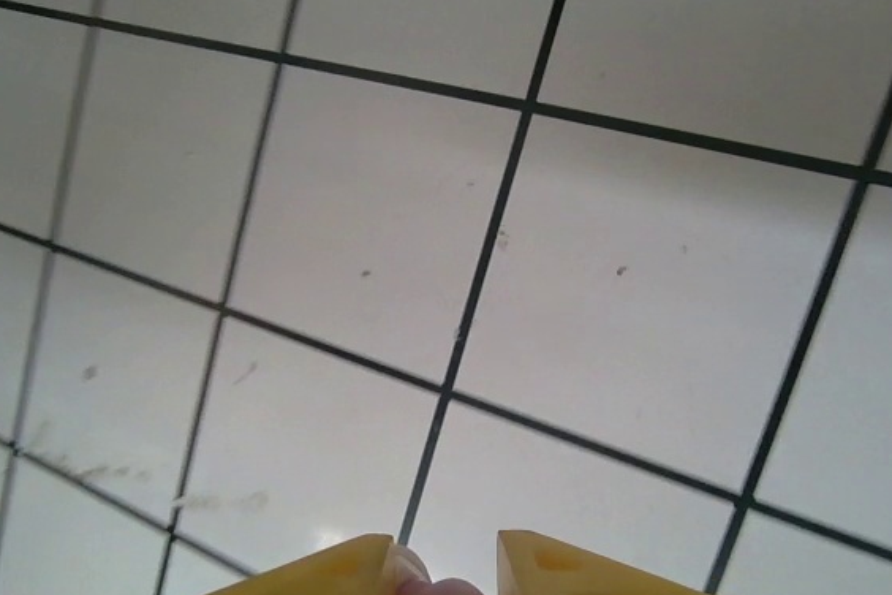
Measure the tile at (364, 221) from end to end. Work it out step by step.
Physical size: about 9.3 cm
Edge pixels: (331, 340), (402, 90)
Apparent size = sqrt((402 - 331)^2 + (340 - 90)^2) = 260 px
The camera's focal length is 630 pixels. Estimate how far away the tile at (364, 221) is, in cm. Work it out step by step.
Depth = focal length * physical size / apparent size = 630 * 9.3 / 260 = 22.5 cm
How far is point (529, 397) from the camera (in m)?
0.21
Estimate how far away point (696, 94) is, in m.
0.19
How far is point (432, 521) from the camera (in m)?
0.22
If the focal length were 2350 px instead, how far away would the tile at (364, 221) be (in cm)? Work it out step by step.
Depth = focal length * physical size / apparent size = 2350 * 9.3 / 260 = 84.1 cm
